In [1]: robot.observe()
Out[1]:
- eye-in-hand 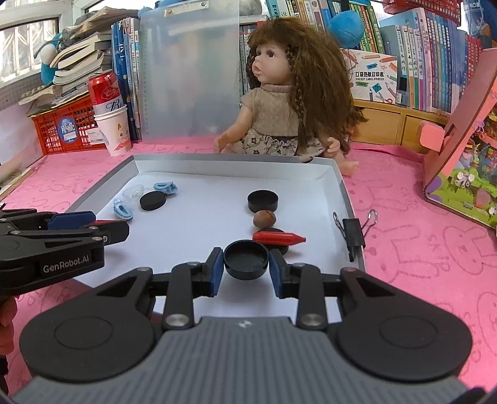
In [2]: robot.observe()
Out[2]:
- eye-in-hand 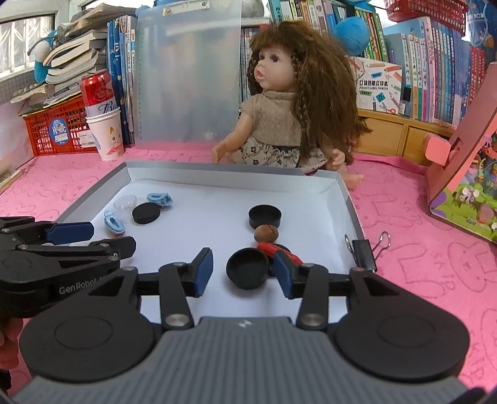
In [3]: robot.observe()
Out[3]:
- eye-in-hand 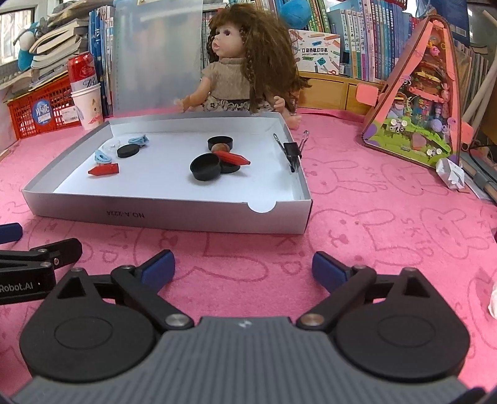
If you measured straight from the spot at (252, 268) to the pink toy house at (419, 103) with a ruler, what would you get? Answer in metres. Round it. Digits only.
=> 0.35
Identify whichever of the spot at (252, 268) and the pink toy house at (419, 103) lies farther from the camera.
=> pink toy house at (419, 103)
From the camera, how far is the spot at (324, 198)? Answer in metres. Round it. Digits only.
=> 0.22
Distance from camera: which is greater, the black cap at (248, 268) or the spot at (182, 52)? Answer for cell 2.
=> spot at (182, 52)
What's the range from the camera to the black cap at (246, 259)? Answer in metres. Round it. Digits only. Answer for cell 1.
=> 0.15
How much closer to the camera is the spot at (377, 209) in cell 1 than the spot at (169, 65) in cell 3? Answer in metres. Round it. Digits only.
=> 0.19
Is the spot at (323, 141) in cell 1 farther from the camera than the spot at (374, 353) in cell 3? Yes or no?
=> yes
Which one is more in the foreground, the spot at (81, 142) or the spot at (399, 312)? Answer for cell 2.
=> spot at (399, 312)
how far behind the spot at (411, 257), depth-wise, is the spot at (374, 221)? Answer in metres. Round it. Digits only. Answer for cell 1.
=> 0.05
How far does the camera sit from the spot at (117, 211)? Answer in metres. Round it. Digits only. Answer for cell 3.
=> 0.17
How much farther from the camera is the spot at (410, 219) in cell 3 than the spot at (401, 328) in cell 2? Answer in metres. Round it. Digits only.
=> 0.15
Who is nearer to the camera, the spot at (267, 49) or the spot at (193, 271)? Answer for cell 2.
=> spot at (193, 271)
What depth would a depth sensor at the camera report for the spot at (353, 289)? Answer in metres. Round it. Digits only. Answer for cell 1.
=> 0.07
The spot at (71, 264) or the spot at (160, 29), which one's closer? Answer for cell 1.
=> spot at (71, 264)
